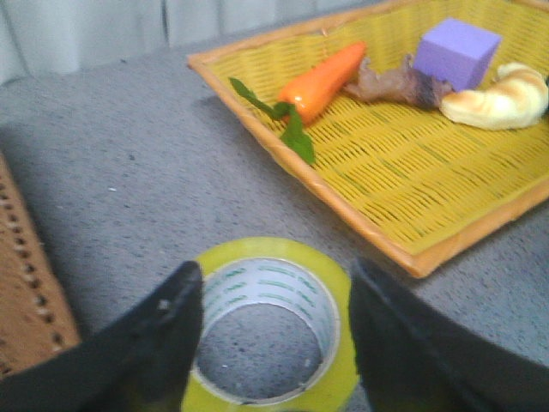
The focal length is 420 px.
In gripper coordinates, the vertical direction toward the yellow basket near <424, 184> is down.
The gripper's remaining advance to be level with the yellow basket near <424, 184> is 24 cm.
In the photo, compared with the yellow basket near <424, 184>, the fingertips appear lower.
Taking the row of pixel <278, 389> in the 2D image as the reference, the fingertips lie above it.
